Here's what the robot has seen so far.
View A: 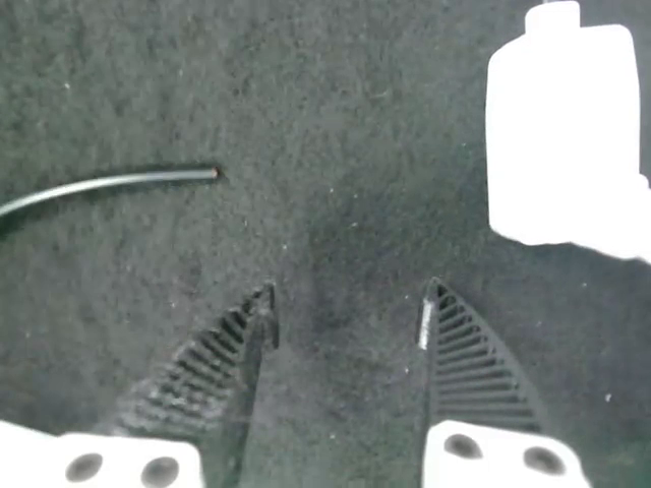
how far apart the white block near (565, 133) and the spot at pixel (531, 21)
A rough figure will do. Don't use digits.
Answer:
One inch.
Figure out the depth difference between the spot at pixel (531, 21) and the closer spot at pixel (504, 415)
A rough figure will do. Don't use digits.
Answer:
One inch.
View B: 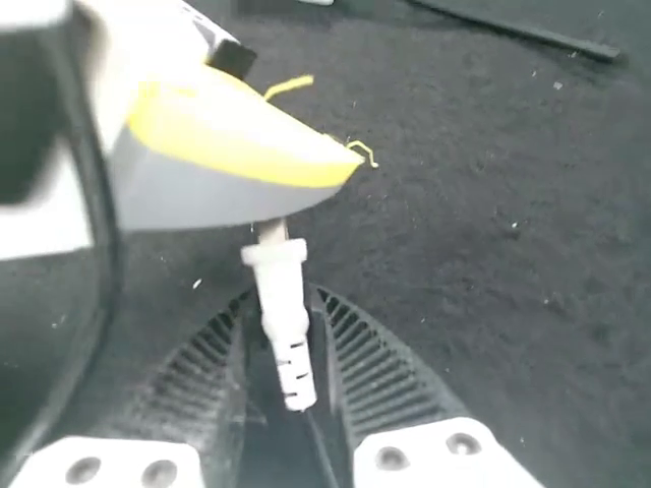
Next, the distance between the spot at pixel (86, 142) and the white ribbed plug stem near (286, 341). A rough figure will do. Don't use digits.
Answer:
Three inches.
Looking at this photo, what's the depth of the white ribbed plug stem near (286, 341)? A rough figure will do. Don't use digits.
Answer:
Five inches.
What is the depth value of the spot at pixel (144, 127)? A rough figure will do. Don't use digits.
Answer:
Three inches.
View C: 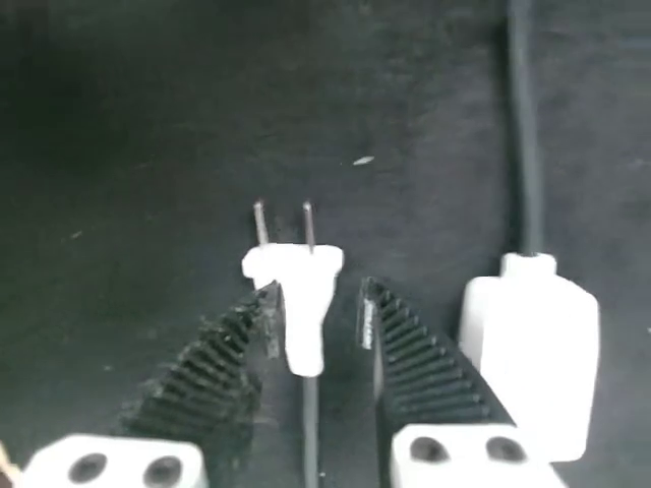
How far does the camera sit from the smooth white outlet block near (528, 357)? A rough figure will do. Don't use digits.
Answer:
Five inches.
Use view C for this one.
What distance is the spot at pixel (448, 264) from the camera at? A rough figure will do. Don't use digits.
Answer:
Five inches.
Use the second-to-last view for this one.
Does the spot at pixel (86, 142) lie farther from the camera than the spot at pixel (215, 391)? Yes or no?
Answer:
No.
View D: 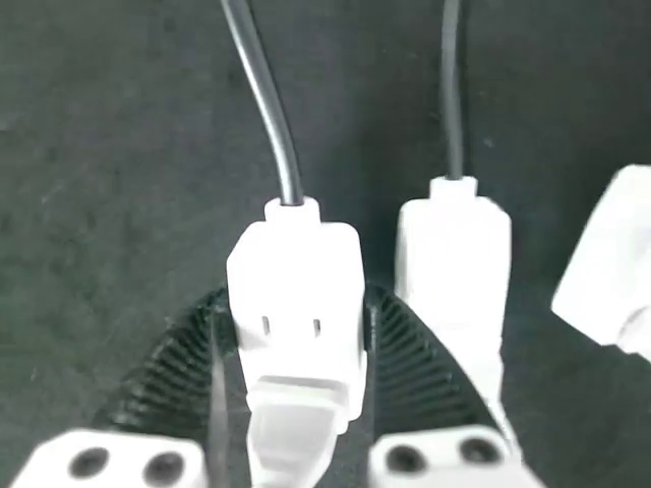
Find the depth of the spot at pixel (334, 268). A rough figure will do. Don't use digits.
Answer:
Four inches.
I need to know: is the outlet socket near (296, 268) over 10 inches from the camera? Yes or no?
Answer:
No.
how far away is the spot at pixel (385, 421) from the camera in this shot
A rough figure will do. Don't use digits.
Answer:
Three inches.
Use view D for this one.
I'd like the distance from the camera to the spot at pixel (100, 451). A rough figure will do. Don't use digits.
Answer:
Three inches.
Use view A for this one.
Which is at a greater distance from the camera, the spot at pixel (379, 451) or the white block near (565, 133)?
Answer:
The spot at pixel (379, 451).
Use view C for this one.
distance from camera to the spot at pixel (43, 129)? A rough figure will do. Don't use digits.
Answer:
Four inches.
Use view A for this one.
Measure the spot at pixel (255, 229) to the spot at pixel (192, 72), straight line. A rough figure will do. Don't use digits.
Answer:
Two inches.
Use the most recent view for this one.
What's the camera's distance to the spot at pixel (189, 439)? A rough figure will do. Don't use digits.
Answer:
Three inches.
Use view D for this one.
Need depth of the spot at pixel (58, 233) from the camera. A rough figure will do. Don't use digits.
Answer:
Six inches.
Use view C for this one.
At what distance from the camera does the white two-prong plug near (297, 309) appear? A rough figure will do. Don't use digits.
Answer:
Five inches.
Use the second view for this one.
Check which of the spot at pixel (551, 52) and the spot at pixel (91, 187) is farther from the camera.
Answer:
The spot at pixel (551, 52).
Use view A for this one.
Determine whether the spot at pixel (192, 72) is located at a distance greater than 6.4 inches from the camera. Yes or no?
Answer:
No.
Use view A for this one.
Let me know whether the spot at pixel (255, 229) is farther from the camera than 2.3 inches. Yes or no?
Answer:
Yes.
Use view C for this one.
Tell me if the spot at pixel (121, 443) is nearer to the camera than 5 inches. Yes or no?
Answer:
Yes.
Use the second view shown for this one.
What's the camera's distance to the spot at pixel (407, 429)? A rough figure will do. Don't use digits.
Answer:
Three inches.
